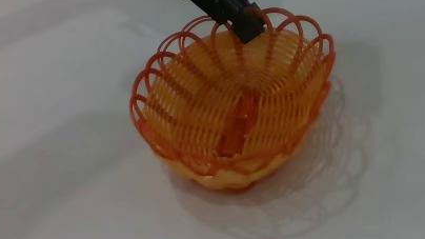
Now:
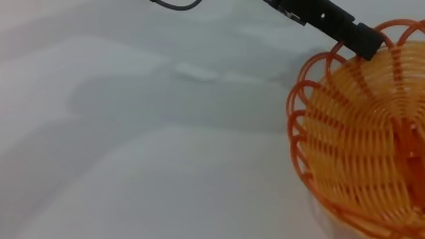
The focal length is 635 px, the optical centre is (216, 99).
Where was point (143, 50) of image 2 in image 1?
[112, 46]
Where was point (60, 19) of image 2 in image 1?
[28, 19]
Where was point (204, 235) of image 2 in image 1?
[174, 218]
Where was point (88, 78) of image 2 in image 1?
[58, 75]
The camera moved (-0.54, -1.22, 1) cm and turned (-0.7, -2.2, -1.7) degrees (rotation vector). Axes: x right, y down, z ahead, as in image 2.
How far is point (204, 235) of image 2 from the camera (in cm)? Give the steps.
Same point in image 1: (174, 218)
Lens distortion: small
Without the rotation = (174, 218) rotated by (0.7, 2.2, 1.7) degrees = (195, 209)
Parallax in y = 209 − 235 = -26 px
Pixels from centre = 209 − 99 = 110 px
Depth = (focal length × move down − pixels from centre × move ahead) ÷ parallax = (635 × (-1.22) − 110 × 1) ÷ (-26) = (-774.7 − 110) ÷ (-26) = -884.7 ÷ (-26) = 34.0 cm
